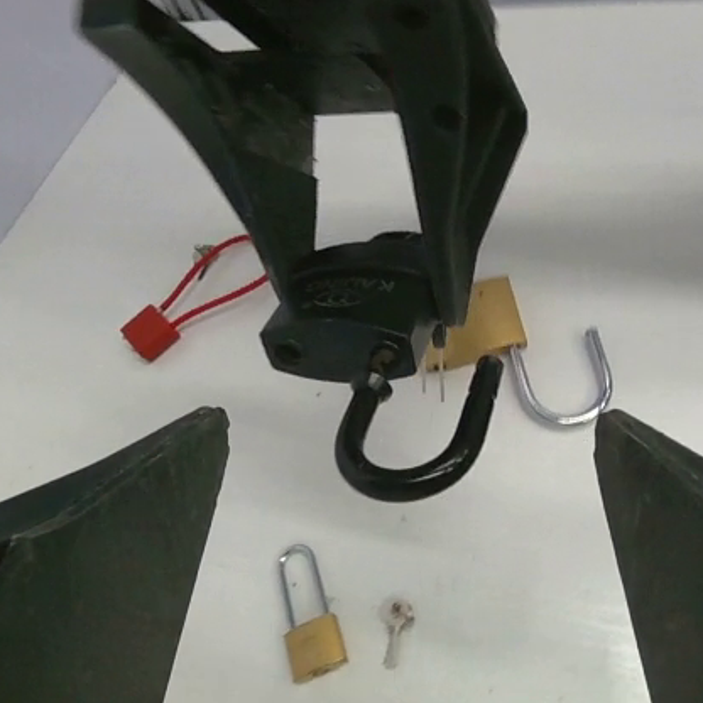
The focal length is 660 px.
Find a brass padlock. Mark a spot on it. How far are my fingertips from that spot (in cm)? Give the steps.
Where the fingertips would meet: at (407, 421), depth ≈ 14.9 cm
Brass padlock: at (313, 644), depth ≈ 34.8 cm
Ahead = object depth - fingertip depth = 34.8 - 14.9 = 19.9 cm
Right of the fingertips ≈ -5.5 cm
Down from the fingertips ≈ 14.4 cm
Straight-line distance = √(ahead² + right² + down²) = √(19.9² + (-5.5)² + 14.4²) = 25.2 cm
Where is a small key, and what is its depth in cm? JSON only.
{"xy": [396, 614], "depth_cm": 35.5}
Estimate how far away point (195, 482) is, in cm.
12.7
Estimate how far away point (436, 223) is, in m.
0.202
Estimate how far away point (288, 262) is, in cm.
23.8
